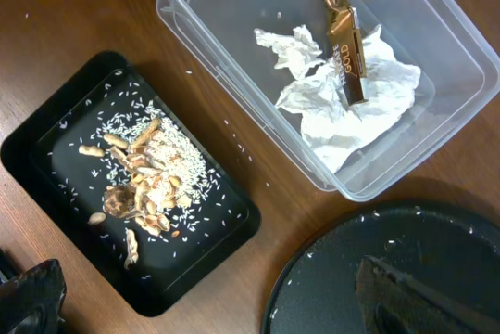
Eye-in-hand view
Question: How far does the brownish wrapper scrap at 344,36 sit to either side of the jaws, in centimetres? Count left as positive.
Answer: -14.8

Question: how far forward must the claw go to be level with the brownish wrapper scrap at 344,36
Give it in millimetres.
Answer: 295

